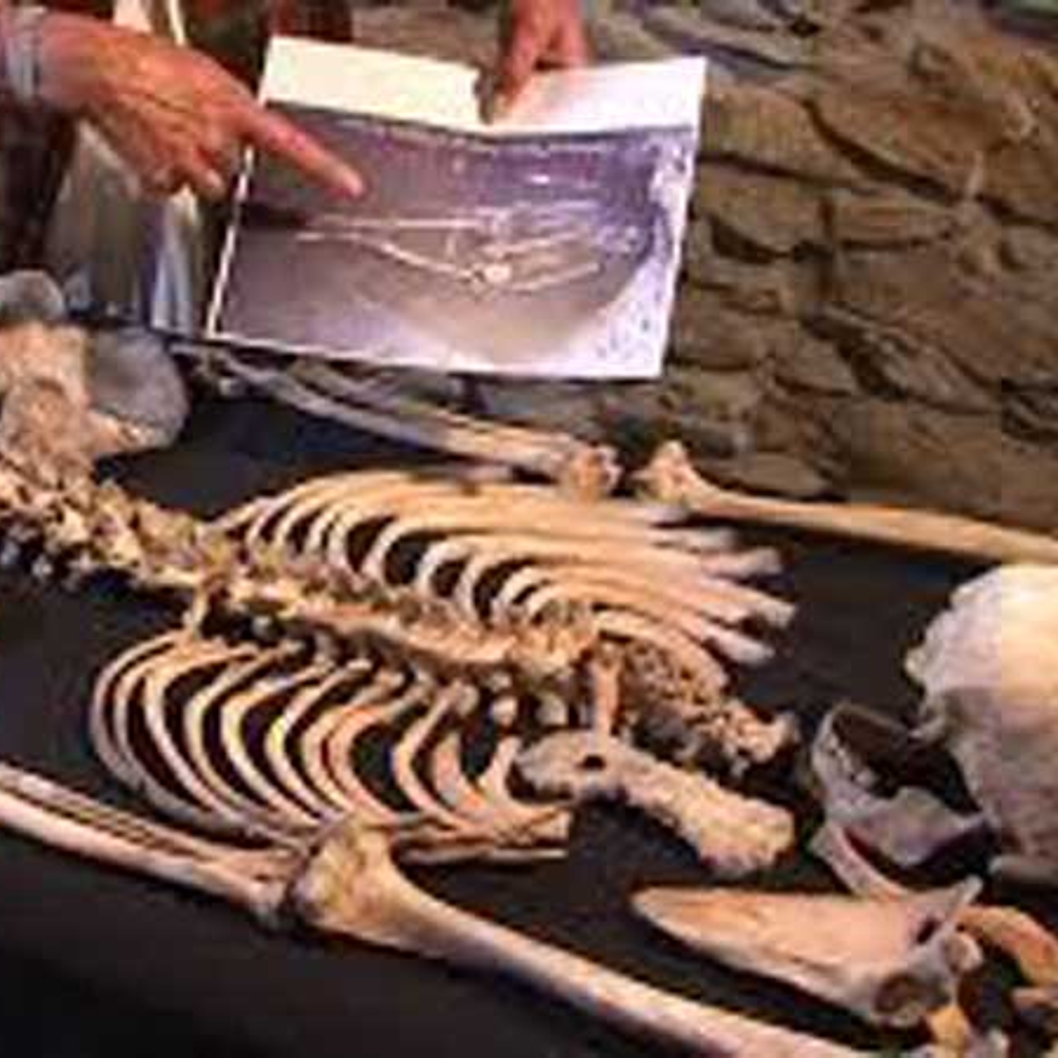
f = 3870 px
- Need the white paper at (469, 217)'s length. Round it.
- about 28 cm
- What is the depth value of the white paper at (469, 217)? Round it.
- about 237 cm
